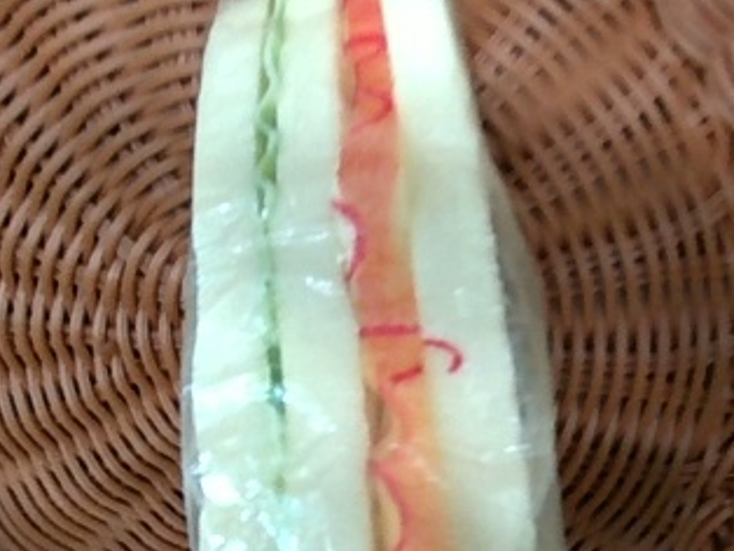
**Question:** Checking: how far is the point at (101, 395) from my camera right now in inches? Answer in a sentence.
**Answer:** The point at (101, 395) lies at roughly 9 in from the camera.

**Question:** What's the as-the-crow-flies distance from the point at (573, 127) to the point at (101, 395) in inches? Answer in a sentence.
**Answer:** The 3D distance between the point at (573, 127) and the point at (101, 395) comes to 5 in.

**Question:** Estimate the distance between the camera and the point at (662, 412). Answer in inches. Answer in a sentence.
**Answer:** The point at (662, 412) is at a depth of 8 in.

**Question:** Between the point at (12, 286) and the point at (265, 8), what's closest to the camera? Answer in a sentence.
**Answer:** Between the point at (12, 286) and the point at (265, 8), the one closer to the camera is the point at (265, 8).

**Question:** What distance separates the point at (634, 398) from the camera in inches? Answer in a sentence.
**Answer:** The point at (634, 398) lies at roughly 8 in from the camera.

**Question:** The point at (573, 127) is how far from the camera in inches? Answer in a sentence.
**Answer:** Measured from the camera, the point at (573, 127) is 8 in away.

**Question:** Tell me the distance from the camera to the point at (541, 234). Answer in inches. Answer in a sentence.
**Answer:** The point at (541, 234) sits 8 in from the camera.

